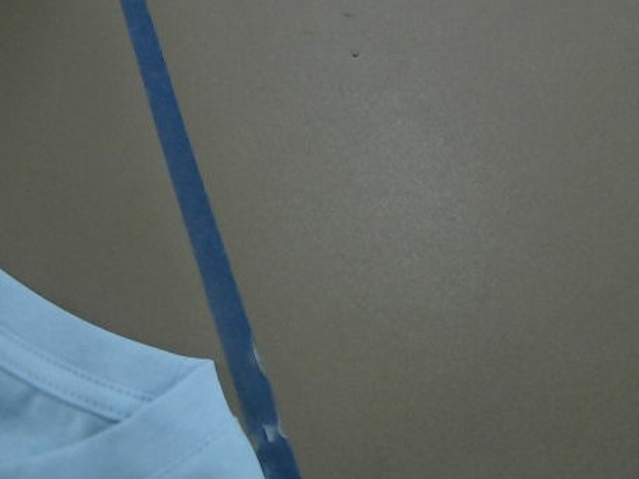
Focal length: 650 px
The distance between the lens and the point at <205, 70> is 250 millimeters.
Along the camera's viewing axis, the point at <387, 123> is 234 millimeters out.
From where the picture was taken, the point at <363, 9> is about 261 millimeters away.
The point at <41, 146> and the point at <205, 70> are 67 millimeters apart.
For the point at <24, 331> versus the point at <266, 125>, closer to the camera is the point at <24, 331>.
